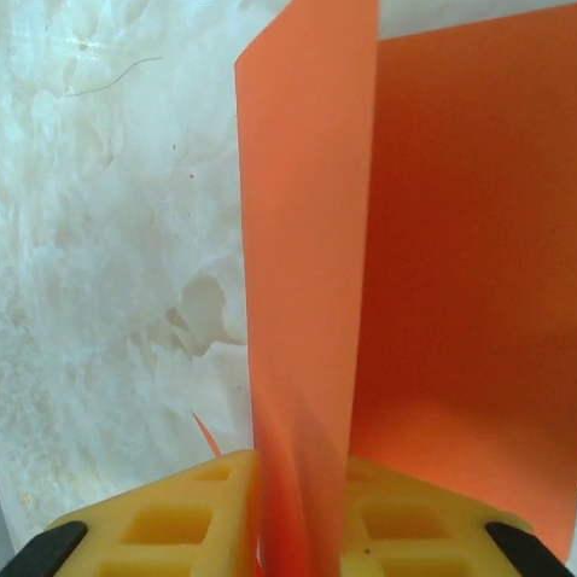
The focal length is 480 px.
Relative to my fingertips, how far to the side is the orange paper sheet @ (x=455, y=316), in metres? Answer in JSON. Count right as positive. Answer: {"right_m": 0.035}
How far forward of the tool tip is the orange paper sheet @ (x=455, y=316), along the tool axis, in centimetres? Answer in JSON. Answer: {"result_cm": 1.9}
